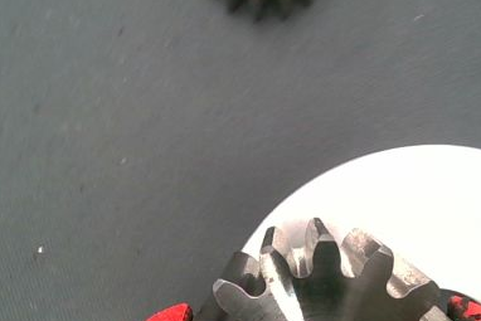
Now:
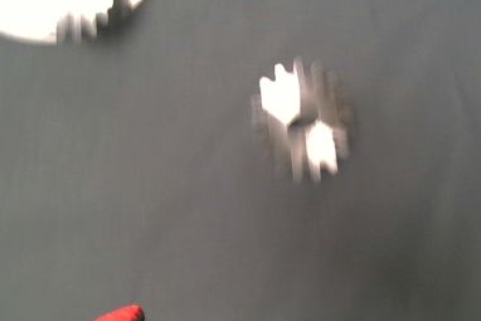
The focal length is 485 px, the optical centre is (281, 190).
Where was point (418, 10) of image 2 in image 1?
out of view
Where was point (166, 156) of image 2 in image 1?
out of view
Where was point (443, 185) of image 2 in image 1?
out of view
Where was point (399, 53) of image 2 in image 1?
out of view
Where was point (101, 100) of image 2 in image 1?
out of view
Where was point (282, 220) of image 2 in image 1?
out of view
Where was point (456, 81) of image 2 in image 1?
out of view
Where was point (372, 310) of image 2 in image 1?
out of view
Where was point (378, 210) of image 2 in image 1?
out of view
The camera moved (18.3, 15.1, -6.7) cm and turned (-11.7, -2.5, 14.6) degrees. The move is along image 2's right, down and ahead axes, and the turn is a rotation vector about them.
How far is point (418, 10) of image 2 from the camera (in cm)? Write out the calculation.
Match in image 1: out of view, so can't triangulate
Depth ≈ 25.1 cm
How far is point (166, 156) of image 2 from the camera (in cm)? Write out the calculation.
Match in image 1: out of view, so can't triangulate
Depth ≈ 27.8 cm
